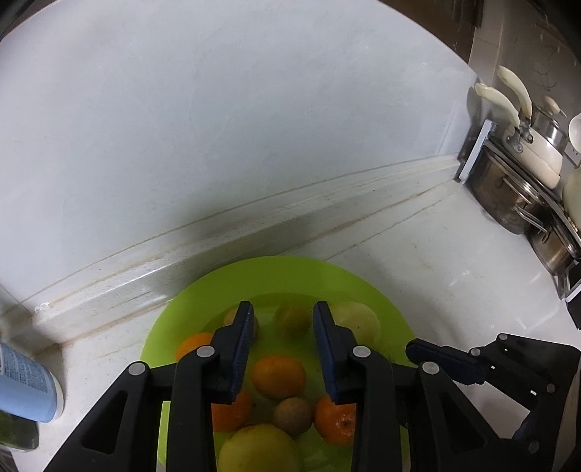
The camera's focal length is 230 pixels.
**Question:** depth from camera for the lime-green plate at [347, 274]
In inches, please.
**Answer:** 7.8in

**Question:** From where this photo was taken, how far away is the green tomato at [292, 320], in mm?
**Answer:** 157mm

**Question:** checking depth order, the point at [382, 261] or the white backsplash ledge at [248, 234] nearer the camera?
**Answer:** The white backsplash ledge at [248, 234]

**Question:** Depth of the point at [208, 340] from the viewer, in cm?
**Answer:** 13.4cm

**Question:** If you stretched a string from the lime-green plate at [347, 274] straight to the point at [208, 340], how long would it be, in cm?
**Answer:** 12.7cm

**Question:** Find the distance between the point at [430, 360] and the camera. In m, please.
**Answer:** 0.106m

